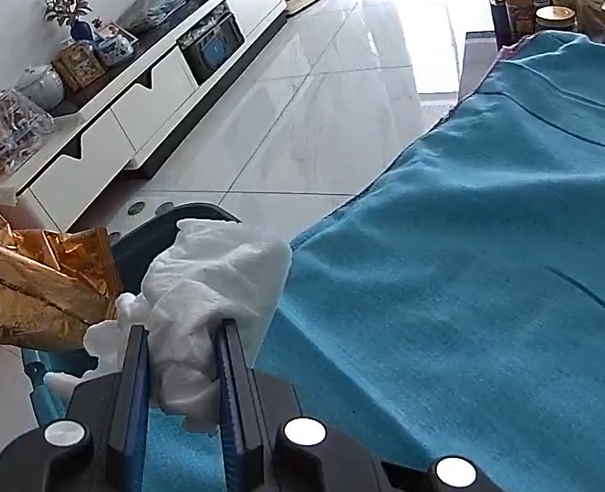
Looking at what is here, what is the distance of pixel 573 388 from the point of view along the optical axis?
0.541ft

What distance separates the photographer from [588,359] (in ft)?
0.558

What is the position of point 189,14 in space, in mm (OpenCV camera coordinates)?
(-474, -1050, 2045)

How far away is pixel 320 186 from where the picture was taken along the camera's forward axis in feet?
5.076

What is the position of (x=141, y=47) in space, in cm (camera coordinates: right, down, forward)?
(-65.4, -84.3, 190.0)

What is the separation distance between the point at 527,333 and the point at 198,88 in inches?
83.07

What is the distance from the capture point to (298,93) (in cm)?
205.5

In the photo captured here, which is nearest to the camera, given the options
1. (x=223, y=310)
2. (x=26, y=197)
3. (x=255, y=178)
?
(x=223, y=310)

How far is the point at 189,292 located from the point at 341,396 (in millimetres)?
101

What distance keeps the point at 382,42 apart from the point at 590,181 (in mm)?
2197

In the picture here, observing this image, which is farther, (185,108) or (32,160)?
(185,108)

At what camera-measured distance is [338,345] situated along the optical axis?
0.210 metres

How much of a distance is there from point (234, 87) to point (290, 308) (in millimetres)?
2236

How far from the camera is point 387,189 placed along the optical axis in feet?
0.876

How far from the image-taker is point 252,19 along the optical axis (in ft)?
7.979

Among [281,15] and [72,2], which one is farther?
[281,15]

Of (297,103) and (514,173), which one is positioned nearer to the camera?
(514,173)

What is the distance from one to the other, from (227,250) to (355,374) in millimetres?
92

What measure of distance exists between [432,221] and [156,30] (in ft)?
6.997

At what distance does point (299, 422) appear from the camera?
0.084 m

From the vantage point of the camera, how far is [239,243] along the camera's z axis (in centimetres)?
13.4

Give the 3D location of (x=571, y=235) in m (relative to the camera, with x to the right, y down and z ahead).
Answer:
(0.128, -0.003, 0.209)

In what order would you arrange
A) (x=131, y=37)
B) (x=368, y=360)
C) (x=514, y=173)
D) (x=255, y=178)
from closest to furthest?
(x=368, y=360) < (x=514, y=173) < (x=255, y=178) < (x=131, y=37)
